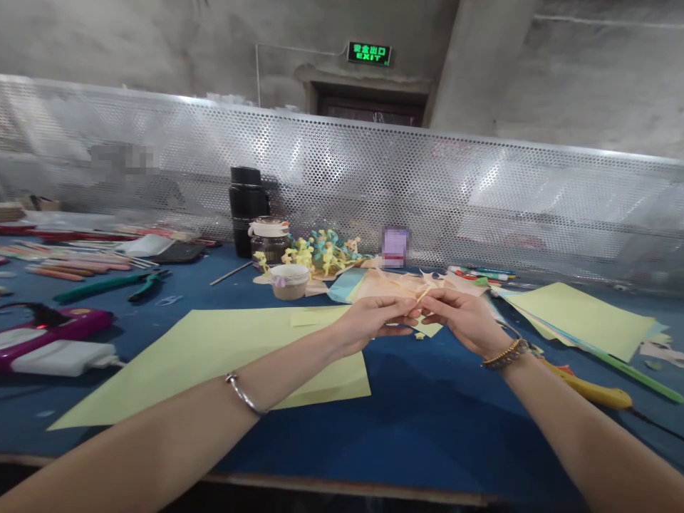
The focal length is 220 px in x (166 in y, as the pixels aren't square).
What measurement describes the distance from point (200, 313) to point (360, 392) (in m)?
0.302

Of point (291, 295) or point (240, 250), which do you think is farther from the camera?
point (240, 250)

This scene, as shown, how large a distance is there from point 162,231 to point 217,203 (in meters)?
0.289

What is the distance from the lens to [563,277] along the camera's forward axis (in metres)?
0.629

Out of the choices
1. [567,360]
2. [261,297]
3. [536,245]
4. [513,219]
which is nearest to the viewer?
[567,360]

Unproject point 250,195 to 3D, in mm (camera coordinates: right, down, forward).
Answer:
(-225, -208, 636)

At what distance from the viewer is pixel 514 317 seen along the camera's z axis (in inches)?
16.04

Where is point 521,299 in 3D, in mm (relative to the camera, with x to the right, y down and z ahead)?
(435, 141, 470)

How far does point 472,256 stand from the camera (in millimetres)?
680

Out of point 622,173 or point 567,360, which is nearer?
point 567,360

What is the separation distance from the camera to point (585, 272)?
27.15 inches

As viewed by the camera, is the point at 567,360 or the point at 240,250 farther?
the point at 240,250

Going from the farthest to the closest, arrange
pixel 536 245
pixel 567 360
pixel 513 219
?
pixel 536 245, pixel 513 219, pixel 567 360

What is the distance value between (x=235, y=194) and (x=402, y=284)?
52.2 cm

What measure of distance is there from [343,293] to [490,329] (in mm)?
310

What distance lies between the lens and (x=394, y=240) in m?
0.659

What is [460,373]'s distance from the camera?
0.890ft

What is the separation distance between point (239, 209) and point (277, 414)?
0.577 metres

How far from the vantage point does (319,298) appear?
471 millimetres

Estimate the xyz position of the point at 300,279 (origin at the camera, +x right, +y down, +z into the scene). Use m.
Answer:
(-0.073, 0.057, 0.448)

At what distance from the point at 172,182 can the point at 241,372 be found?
1.168m

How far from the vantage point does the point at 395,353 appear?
0.316 meters

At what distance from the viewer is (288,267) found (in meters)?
0.483
